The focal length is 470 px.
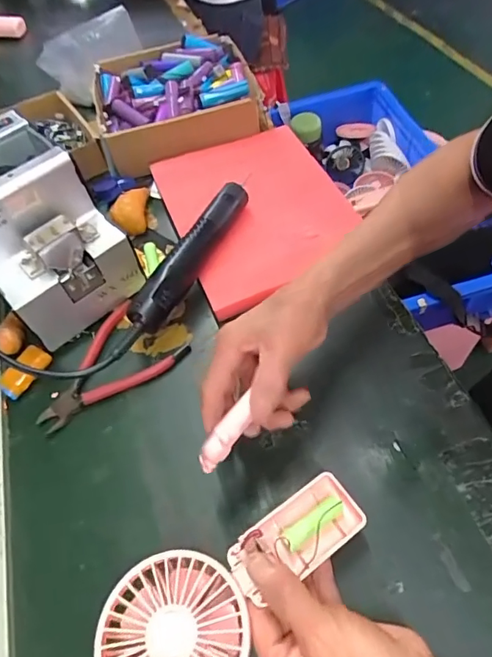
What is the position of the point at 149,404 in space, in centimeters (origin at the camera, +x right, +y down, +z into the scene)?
(-8.9, 7.0, 44.0)

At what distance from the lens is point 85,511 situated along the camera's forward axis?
395 mm

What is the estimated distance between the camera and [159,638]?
0.911 feet

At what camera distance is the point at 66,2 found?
3.280 feet

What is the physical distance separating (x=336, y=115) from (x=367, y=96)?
0.08 metres

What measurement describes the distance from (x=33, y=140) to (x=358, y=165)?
26.55 inches

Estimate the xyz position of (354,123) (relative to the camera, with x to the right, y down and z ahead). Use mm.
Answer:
(231, -436, 984)

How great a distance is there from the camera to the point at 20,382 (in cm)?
45.6

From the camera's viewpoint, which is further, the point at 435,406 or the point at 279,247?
the point at 279,247

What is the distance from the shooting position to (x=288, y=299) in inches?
14.01

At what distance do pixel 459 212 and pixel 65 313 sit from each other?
384mm

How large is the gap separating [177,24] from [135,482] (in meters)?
0.88

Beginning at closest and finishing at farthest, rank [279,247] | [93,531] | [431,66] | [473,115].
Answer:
[93,531] → [279,247] → [431,66] → [473,115]

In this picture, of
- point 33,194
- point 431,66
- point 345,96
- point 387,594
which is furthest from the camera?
point 431,66

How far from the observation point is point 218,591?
0.954 ft

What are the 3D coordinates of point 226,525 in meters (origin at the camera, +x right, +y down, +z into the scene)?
(-0.015, 0.156, 0.379)

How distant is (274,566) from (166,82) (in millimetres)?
591

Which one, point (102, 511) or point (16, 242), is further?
point (16, 242)

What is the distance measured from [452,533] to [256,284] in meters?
0.28

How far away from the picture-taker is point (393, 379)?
16.83 inches

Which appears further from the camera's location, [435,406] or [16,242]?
[16,242]

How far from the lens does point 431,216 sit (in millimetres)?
405

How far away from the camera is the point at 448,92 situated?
1.78m
